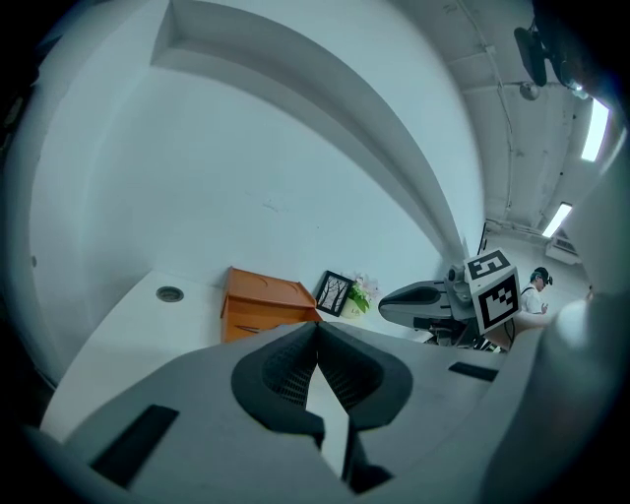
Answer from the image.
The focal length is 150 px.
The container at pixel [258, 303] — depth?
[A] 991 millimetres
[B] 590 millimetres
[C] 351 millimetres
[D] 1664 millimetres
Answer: [C]
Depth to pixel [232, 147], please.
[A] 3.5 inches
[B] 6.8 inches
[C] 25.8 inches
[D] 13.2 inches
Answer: [D]
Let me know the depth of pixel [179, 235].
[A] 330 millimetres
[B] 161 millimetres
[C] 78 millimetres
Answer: [A]
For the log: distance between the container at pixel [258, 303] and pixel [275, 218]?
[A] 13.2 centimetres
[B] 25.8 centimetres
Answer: [B]
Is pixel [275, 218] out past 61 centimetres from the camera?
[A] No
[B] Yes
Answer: [A]
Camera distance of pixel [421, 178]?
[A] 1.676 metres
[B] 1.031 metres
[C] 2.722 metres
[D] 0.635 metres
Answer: [D]
